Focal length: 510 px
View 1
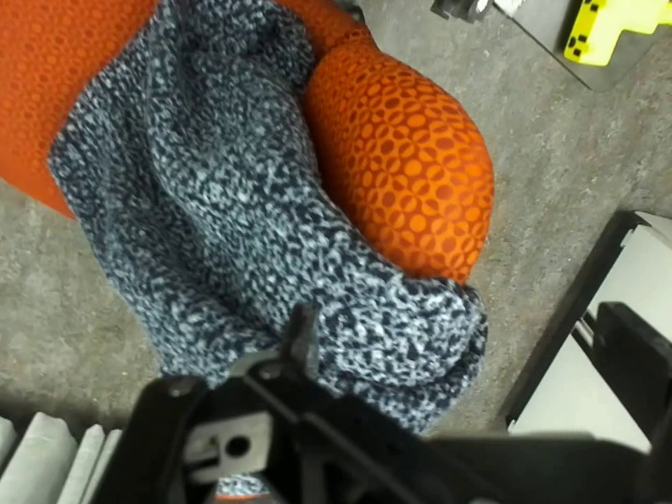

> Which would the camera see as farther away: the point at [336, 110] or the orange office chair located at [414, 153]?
The point at [336, 110].
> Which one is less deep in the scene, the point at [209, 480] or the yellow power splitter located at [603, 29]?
The point at [209, 480].
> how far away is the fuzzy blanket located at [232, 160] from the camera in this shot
46.2cm.
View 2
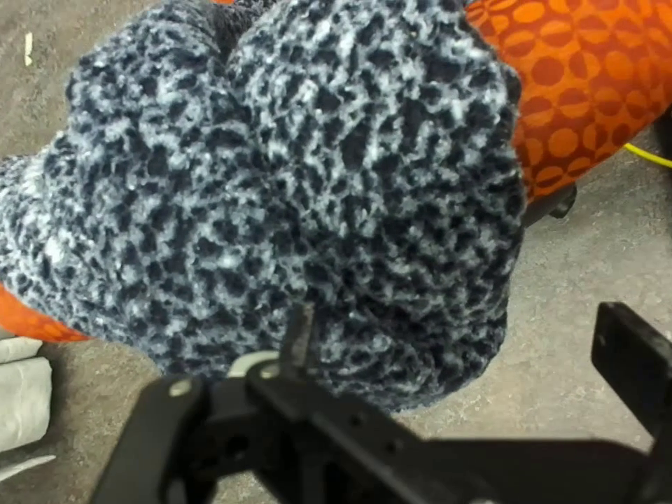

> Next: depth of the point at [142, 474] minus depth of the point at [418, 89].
-10.0cm.
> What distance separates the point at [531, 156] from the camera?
21.6cm.
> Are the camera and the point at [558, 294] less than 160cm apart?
Yes.
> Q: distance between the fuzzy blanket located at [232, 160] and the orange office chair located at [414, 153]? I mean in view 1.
16.9cm.
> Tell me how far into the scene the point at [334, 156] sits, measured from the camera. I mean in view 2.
19.8cm.
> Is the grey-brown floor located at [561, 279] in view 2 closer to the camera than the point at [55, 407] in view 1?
Yes.
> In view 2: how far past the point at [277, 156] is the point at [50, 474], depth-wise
145.5cm.
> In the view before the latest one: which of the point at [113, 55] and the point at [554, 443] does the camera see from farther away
The point at [113, 55].
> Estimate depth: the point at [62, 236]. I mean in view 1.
151.1cm.
